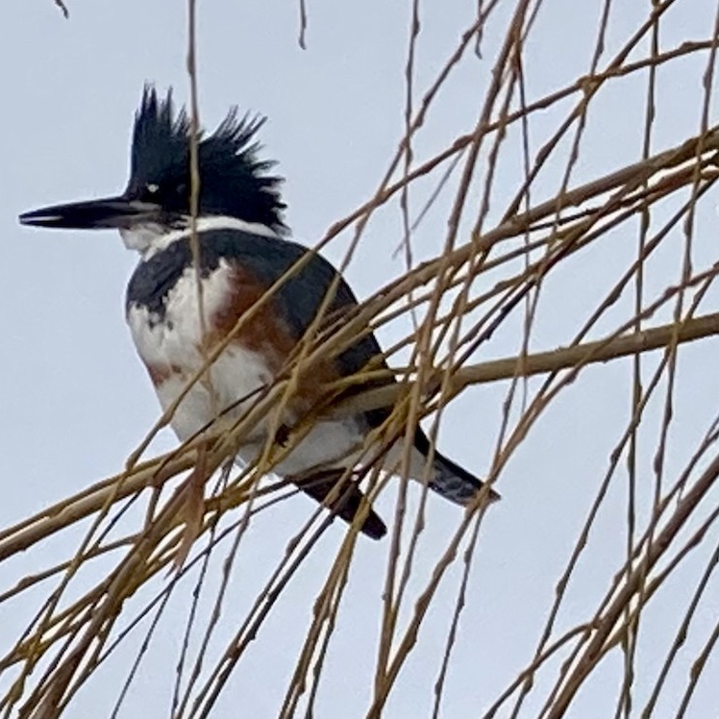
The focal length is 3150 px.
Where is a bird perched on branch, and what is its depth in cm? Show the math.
Position in the image: (231, 294)
Edge pixels: (134, 125), (383, 533)
Apparent size = sqrt((383 - 134)^2 + (533 - 125)^2) = 478 px
Physical size: about 23.2 cm
Distance = focal length * physical size / apparent size = 3150 * 23.2 / 478 = 152.9 cm
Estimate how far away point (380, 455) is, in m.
0.935
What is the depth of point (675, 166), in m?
0.963
